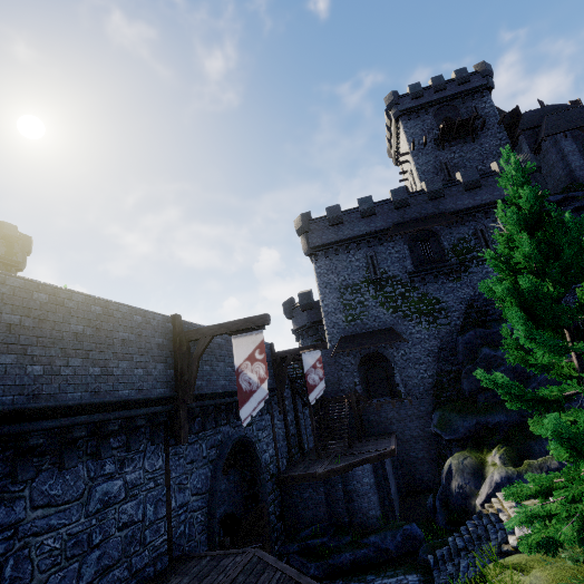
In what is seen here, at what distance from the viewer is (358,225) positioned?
31922mm

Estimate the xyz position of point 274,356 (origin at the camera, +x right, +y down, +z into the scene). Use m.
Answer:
(-0.97, 3.68, 21.15)

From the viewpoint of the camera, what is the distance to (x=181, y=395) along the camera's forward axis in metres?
11.4

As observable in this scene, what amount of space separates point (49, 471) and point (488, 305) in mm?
28600

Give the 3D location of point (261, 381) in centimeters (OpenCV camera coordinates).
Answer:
(-93, 276, 1136)

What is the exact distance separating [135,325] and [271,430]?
1230 centimetres

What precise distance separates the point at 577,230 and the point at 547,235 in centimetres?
47

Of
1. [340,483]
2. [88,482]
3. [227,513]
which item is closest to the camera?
[88,482]

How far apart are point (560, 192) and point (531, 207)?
27.9 m

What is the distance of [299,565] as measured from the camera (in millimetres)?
17441

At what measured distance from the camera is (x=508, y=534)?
11592 millimetres

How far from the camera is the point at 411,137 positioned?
3876 cm

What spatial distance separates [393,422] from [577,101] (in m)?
39.7

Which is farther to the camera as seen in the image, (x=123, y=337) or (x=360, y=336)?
(x=360, y=336)

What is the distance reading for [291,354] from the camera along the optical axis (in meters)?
20.9

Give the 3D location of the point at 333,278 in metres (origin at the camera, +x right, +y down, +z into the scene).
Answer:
(3.81, -1.33, 31.91)

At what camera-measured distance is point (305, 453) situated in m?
25.2

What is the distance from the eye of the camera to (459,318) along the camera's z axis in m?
28.3

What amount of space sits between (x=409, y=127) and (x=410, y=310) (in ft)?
74.3

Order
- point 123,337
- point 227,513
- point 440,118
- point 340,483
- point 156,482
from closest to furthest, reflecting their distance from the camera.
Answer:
point 123,337 < point 156,482 < point 227,513 < point 340,483 < point 440,118

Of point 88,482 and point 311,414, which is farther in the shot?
point 311,414

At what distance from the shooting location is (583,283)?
23.5 ft

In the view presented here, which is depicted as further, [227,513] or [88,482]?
[227,513]
